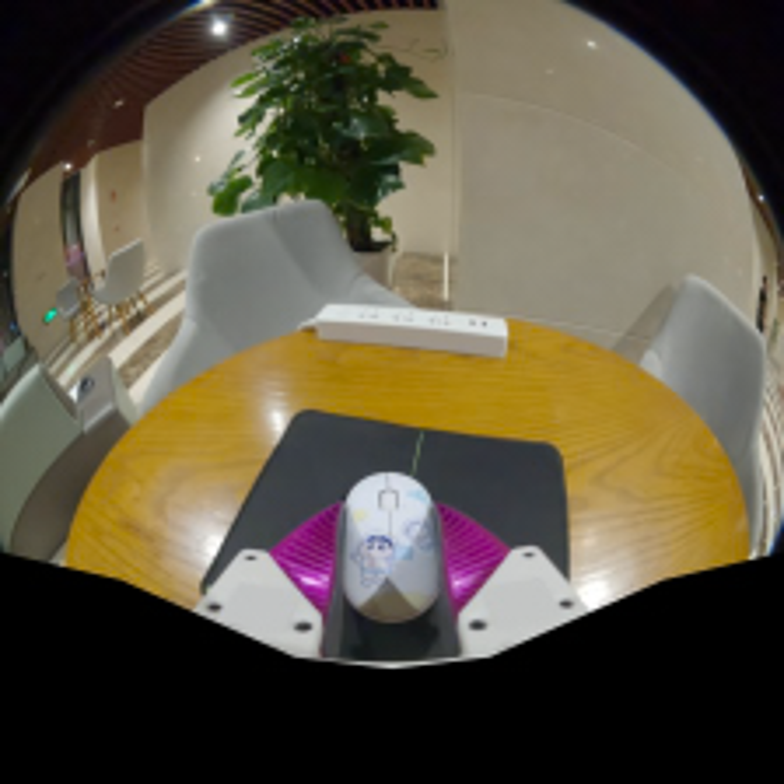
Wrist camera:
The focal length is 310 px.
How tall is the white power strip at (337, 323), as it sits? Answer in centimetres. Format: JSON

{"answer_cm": 3}

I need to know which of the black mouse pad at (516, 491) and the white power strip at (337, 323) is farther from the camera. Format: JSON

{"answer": "white power strip"}

